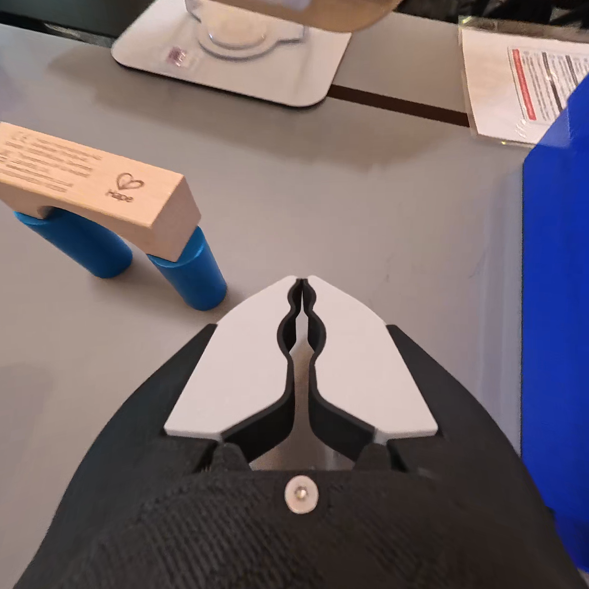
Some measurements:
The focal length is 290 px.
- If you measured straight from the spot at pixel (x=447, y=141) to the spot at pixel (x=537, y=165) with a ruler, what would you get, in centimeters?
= 7.6
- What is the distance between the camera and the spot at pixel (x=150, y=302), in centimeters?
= 19.7
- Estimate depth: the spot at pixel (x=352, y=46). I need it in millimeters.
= 318
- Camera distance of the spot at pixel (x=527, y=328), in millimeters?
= 184
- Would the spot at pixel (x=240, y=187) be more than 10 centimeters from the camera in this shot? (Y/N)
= Y
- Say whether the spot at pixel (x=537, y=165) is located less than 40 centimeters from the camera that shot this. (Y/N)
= Y
